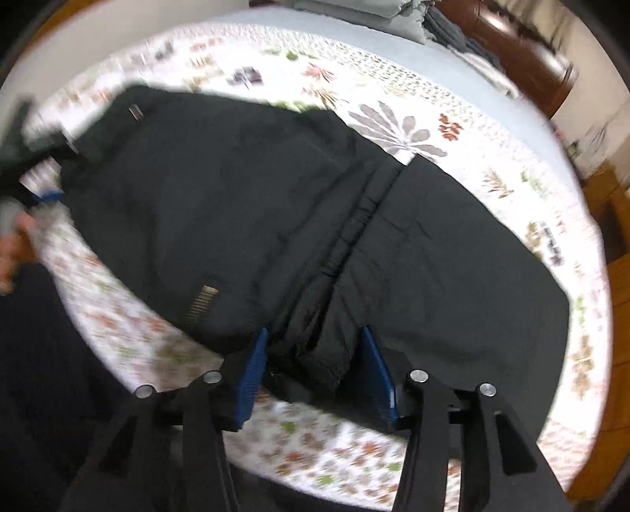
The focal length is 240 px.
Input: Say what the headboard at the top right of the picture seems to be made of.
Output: Dark polished wood
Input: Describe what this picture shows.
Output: A black gripper with blue inner pads is pinching a dark garment laid out on a bed with a patterned cover, with another gripper partly visible at the left edge.
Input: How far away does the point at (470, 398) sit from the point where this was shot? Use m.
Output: 0.060 m
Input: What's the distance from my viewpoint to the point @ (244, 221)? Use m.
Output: 0.157 m
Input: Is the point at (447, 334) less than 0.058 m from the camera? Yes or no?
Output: no
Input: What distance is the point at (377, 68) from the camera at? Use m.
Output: 0.417 m
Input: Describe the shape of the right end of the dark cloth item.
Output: It is broad and flat with rounded corners.
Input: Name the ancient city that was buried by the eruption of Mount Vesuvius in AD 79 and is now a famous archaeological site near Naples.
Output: The city was Pompeii.
